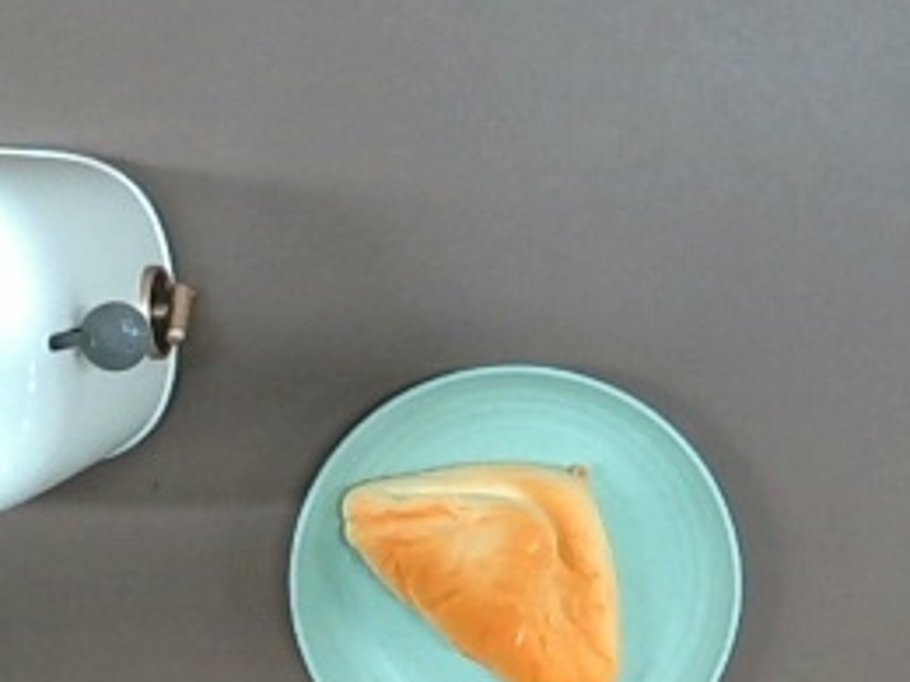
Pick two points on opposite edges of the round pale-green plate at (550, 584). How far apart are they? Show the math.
Physical size ≈ 19.9 cm
Edges: (292, 584), (740, 584)
Apparent size = 740 - 292 = 448 px
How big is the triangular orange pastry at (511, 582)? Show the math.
Physical size ≈ 9.8 cm
Edges: (386, 582), (614, 582)
Apparent size = 614 - 386 = 228 px
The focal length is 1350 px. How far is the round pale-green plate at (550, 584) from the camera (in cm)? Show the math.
Distance from the camera = focal length * physical size / apparent size = 1350 * 19.9 / 448 = 60.0 cm
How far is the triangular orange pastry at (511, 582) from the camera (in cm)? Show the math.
Distance from the camera = focal length * physical size / apparent size = 1350 * 9.8 / 228 = 58.0 cm
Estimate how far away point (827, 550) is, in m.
0.615
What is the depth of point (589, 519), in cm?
58.8
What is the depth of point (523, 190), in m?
0.594
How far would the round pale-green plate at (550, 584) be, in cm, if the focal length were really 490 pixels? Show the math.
Distance from the camera = focal length * physical size / apparent size = 490 * 19.9 / 448 = 21.8 cm
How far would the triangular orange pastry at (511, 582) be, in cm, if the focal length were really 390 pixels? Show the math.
Distance from the camera = focal length * physical size / apparent size = 390 * 9.8 / 228 = 16.8 cm
